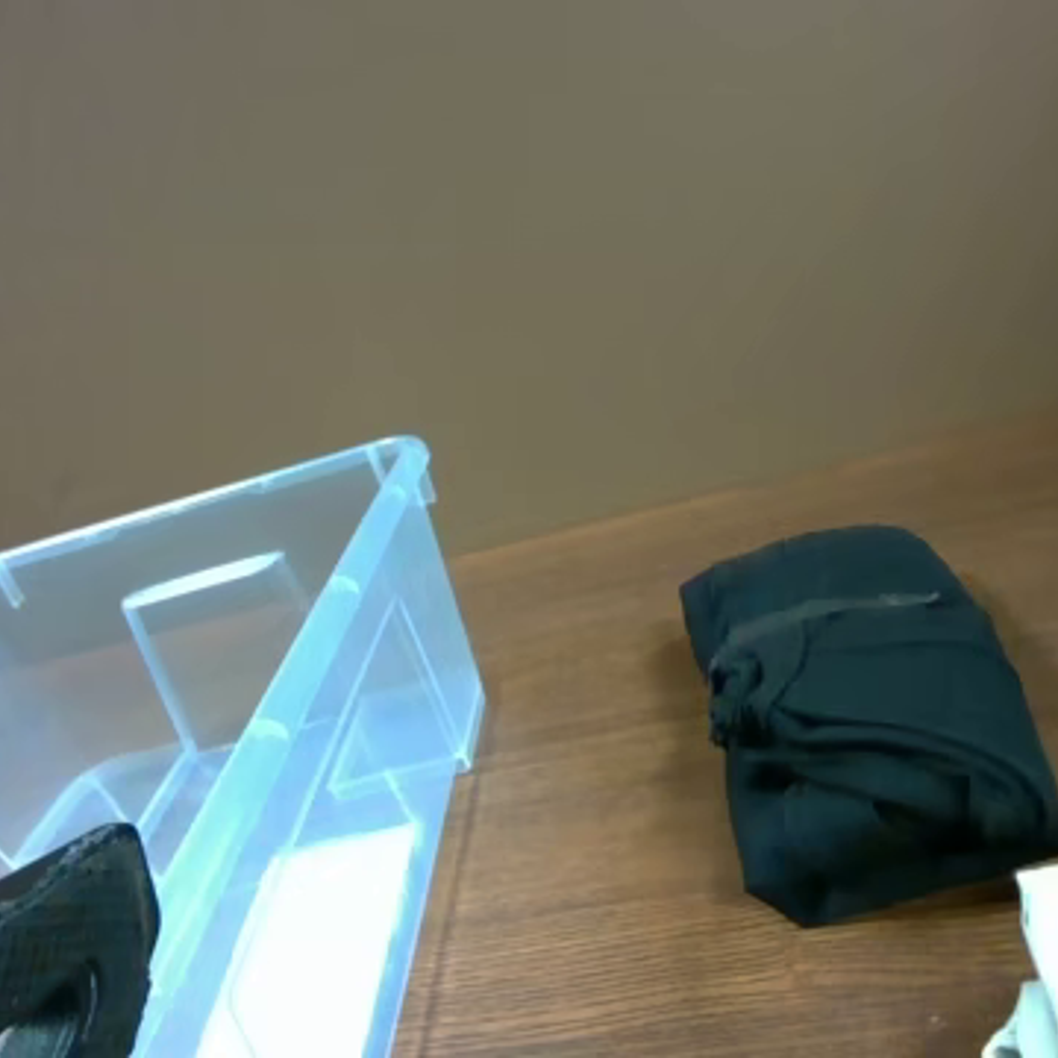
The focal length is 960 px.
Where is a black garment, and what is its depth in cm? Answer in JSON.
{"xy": [894, 803], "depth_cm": 28.6}
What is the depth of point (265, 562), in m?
0.474
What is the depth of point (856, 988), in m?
0.284
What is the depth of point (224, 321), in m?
0.589
